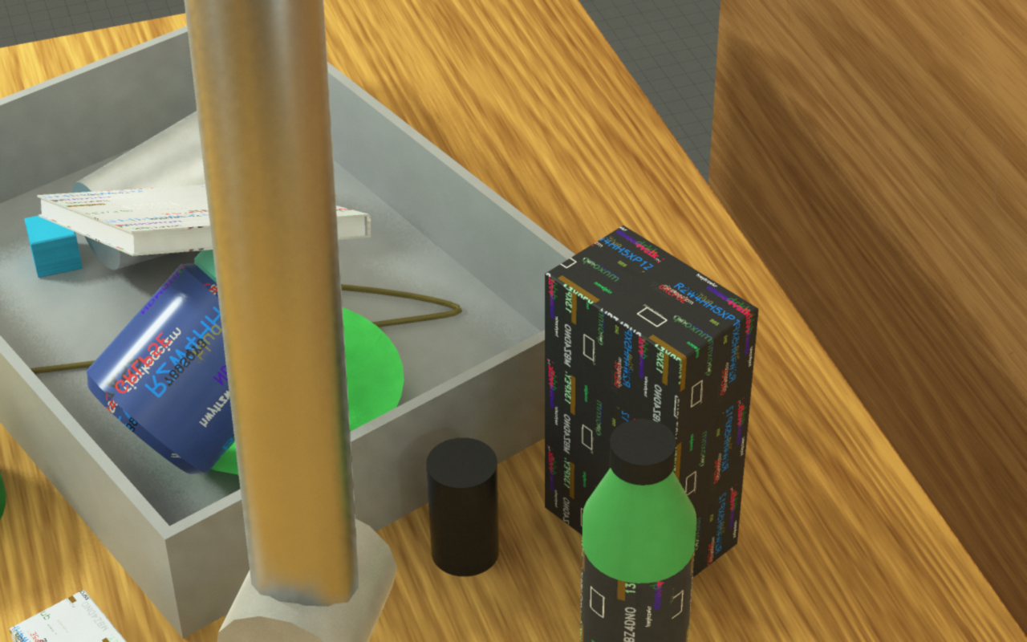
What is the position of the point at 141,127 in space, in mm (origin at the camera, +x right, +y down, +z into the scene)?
(-252, -131, 1354)

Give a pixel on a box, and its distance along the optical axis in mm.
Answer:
(647, 366), 963 mm

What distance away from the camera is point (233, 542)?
102.0cm

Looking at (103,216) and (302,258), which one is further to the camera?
(103,216)

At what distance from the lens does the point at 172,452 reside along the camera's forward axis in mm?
1041

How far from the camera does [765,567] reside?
106.7cm

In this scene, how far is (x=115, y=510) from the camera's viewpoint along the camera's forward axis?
1.037 meters

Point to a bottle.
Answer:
(638, 542)

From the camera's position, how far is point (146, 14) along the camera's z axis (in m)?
2.781

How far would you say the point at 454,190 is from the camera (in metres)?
1.224

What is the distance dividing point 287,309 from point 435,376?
44.3cm

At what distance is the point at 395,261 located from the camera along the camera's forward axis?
1.263 m

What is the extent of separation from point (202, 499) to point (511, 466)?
17.3 cm

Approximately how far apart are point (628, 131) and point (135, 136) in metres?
0.337

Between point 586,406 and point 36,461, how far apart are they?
1.074 ft

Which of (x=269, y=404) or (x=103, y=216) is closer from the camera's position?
(x=269, y=404)

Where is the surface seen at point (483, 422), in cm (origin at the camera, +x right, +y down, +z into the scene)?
(-1.7, 5.6, 110.0)

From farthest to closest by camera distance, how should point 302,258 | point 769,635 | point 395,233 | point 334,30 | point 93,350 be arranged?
point 334,30 > point 395,233 > point 93,350 > point 769,635 > point 302,258

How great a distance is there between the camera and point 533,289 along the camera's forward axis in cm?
119.6
